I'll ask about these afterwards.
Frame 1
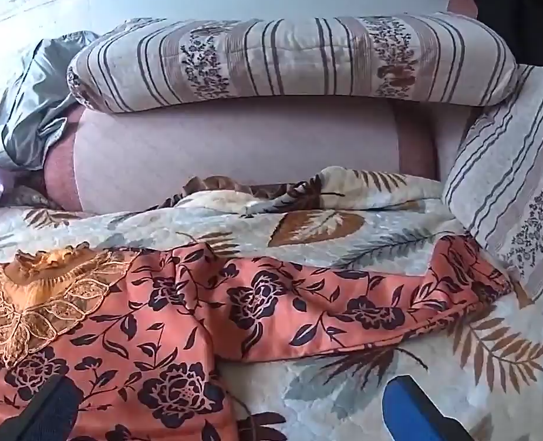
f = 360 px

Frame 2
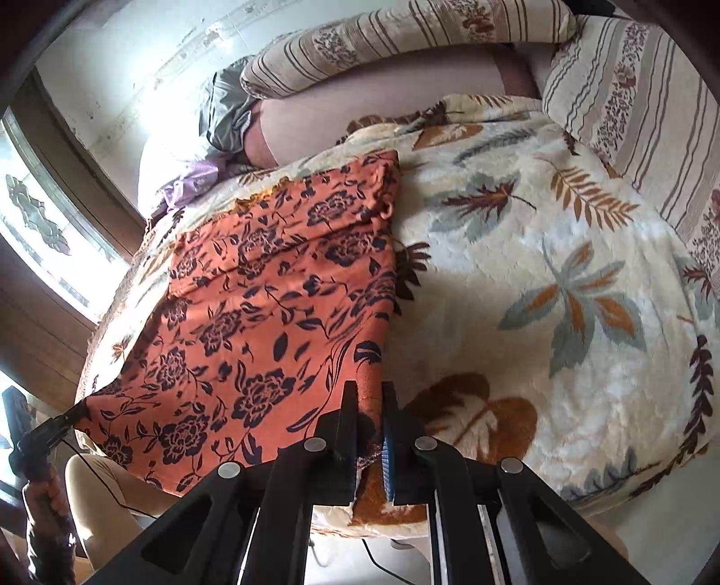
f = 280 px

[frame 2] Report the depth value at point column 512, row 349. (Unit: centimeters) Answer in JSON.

{"value_cm": 21}

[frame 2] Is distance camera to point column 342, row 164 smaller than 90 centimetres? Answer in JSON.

{"value": true}

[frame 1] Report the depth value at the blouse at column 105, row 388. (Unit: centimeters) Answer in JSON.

{"value_cm": 28}

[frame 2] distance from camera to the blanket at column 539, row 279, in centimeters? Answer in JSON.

{"value_cm": 23}

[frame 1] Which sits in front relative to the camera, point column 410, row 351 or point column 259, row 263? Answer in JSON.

{"value": "point column 410, row 351"}

